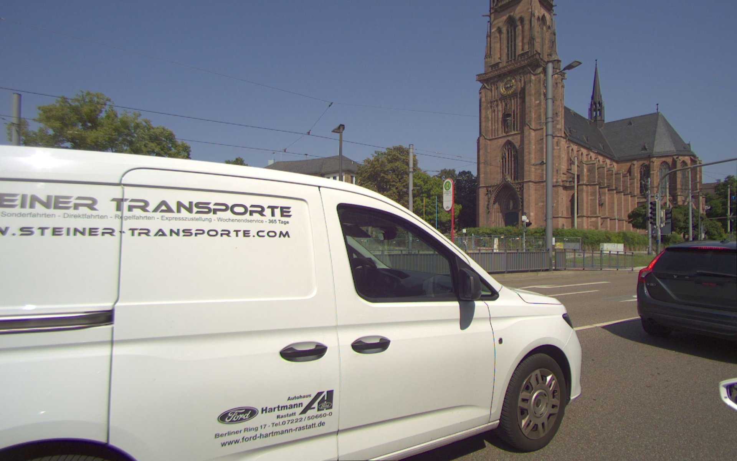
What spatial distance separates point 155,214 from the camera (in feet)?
5.21

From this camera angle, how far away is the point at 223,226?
168 cm

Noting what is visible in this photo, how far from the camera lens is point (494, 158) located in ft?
239

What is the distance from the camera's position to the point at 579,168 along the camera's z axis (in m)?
69.9

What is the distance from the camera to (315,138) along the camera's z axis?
1.91 meters

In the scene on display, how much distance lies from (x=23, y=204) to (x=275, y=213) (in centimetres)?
96

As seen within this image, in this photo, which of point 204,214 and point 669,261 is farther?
point 669,261

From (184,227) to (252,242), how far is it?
1.03 feet

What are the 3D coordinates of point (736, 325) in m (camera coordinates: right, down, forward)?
(4.35, 1.05, 4.50)

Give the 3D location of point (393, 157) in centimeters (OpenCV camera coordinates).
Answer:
(423, -1381, 7169)

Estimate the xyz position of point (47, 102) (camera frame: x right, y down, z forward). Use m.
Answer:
(-1.22, -0.47, 1.43)

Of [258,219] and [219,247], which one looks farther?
[258,219]

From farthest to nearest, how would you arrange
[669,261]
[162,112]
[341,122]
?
[669,261]
[341,122]
[162,112]

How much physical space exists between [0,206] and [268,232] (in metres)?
0.97

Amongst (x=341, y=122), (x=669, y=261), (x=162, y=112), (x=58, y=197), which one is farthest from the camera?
(x=669, y=261)

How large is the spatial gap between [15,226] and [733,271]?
6669mm

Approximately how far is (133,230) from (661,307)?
6.14 metres

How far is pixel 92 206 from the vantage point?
1.52m

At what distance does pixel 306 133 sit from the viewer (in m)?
1.92

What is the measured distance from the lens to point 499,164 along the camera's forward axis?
72.9m

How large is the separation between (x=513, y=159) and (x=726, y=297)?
2795 inches

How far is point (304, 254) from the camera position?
1.83m
